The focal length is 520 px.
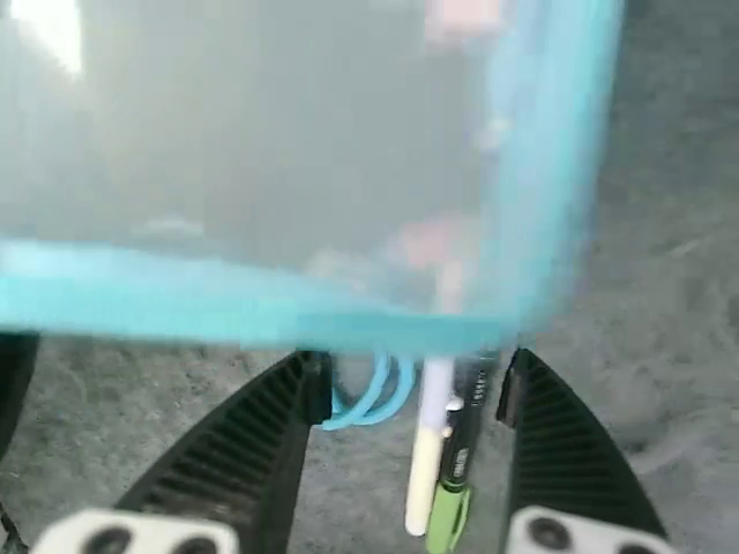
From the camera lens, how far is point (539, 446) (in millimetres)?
101

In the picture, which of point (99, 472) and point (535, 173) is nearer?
point (535, 173)

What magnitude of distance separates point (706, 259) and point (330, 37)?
0.16m

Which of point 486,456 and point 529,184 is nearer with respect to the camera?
point 529,184

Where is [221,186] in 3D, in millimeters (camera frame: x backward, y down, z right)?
(-186, -33, -57)

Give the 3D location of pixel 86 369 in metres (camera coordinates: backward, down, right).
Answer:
(-0.221, 0.039, -0.125)

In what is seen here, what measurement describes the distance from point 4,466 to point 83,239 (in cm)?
13.2

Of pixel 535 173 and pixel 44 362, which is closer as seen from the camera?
pixel 535 173

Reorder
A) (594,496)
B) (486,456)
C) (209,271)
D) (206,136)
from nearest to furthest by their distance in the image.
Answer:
(594,496), (206,136), (209,271), (486,456)

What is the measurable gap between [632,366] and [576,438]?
5.18 inches

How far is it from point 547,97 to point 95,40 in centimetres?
14.7

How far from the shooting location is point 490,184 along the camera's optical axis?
0.607ft

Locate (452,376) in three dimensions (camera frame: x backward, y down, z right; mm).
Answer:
(-215, 41, 29)

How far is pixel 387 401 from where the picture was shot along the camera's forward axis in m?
0.23

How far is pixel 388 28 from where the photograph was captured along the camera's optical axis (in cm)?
16.6

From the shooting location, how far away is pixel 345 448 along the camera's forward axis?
0.24 m

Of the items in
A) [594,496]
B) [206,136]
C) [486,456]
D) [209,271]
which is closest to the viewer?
[594,496]

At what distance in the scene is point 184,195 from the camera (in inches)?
7.40

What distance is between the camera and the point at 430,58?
170mm

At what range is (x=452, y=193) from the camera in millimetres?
187

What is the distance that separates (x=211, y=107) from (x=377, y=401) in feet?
0.44

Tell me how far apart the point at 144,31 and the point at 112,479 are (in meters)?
0.20

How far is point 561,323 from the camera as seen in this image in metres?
0.21
